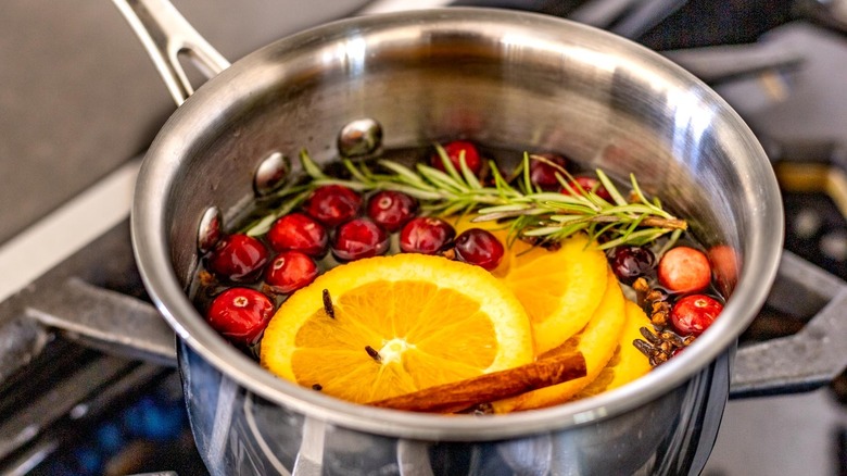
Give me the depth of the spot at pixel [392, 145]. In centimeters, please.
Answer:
Around 44.3 cm.
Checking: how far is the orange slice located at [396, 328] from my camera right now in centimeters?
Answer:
Depth: 35.9 cm.
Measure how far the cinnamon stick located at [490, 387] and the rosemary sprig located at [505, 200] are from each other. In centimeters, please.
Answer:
Somewhere around 8.3 cm.
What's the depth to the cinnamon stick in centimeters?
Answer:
I'd estimate 33.8 cm.
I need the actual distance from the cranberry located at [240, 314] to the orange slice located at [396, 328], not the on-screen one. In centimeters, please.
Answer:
It's about 4.5 cm.
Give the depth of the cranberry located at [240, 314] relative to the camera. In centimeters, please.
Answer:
It's 37.3 cm away.
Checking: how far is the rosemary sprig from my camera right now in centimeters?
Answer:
Looks like 40.6 cm.
